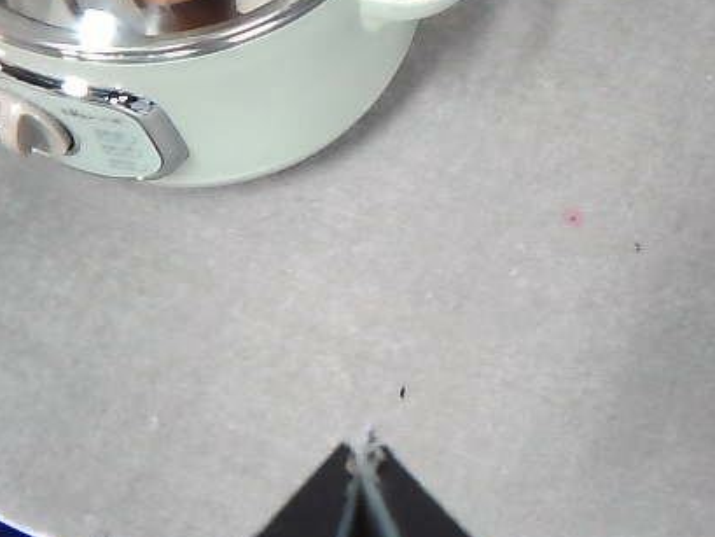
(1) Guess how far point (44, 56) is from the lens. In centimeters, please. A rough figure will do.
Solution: 31 cm, roughly.
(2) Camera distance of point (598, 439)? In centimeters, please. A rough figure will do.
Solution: Roughly 39 cm from the viewpoint.
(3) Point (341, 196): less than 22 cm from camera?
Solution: No
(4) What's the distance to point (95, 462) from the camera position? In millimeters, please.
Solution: 389 mm.
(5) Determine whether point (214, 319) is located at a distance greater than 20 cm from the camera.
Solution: Yes
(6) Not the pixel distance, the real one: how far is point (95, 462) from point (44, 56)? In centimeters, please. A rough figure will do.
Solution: 19 cm
